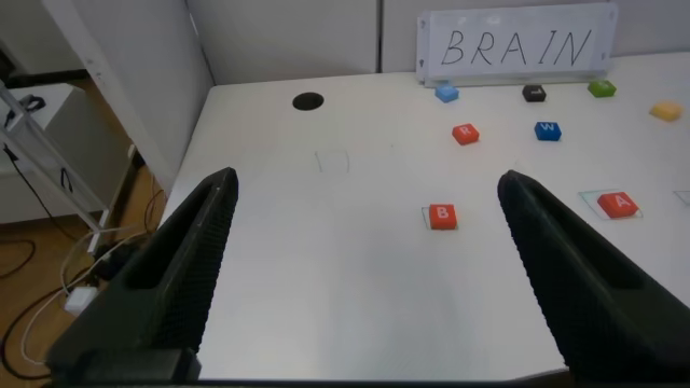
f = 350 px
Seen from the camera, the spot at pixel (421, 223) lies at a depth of 45.0 centimeters.
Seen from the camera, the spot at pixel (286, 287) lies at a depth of 40.0 centimeters.
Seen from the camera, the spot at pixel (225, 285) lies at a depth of 40.5 centimeters.
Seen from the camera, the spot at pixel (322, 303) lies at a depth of 38.5 centimeters.
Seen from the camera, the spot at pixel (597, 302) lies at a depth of 7.4 centimeters.
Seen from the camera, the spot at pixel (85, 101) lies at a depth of 127.7 centimeters.
